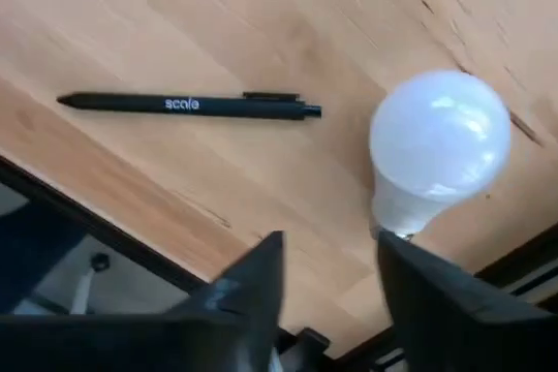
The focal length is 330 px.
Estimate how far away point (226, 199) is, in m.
0.217
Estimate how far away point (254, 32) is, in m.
0.165
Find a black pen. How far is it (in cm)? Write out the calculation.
Location: (259, 104)
Opposite edges: (61, 97), (320, 107)
Size in the image = √((320 - 61)² + (107 - 97)²) = 259 px
Real size ≈ 14.6 cm
Distance = focal length · real size / size in the image = 330 · 14.6 / 259 = 18.6 cm
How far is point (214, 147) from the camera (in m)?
0.199
